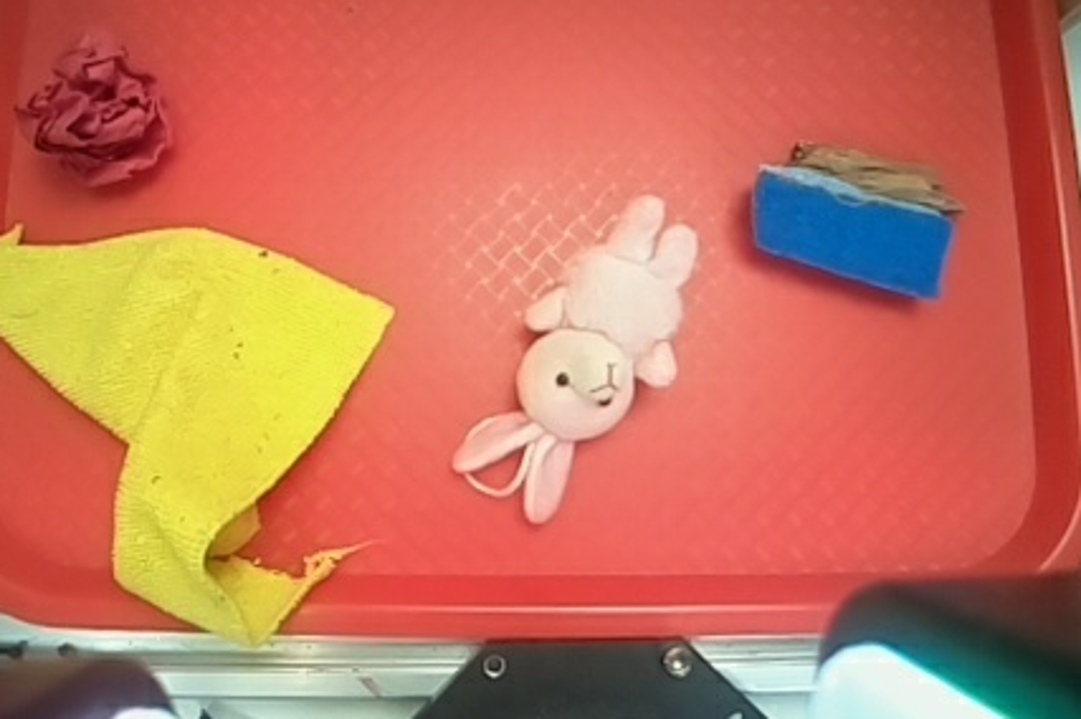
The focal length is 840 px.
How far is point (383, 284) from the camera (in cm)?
29.4
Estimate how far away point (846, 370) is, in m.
0.30
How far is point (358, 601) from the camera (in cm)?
26.6
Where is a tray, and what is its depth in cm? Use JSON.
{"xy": [507, 573], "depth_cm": 28.1}
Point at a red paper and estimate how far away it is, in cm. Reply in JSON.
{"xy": [94, 112], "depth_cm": 28.0}
